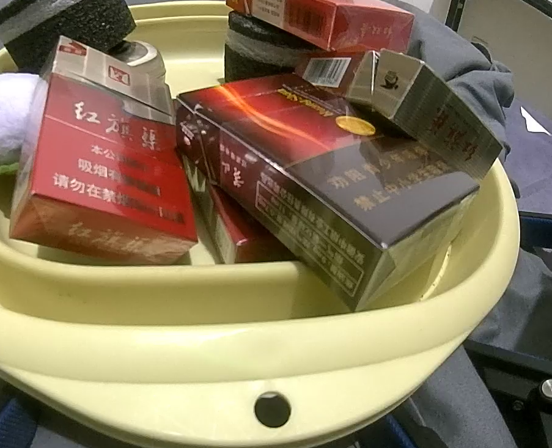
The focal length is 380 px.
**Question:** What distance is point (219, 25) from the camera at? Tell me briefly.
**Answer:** Looks like 9.5 in.

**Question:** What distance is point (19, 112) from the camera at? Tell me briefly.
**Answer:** Looks like 4.4 in.

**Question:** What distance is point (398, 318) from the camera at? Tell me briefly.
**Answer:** Looks like 3.2 in.

